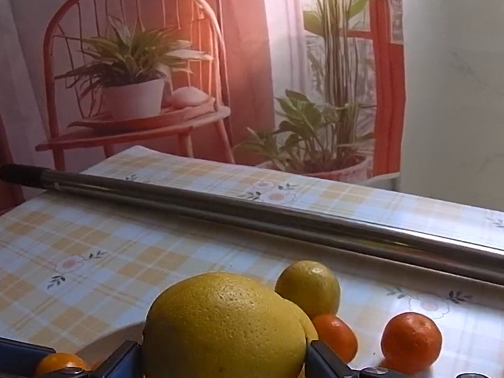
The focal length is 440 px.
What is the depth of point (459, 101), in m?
1.163
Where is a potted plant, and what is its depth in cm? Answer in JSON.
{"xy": [128, 64], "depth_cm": 91.2}
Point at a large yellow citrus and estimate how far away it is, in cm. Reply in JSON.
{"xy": [223, 344], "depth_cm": 12.4}
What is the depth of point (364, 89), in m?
1.057
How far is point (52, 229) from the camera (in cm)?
47.9
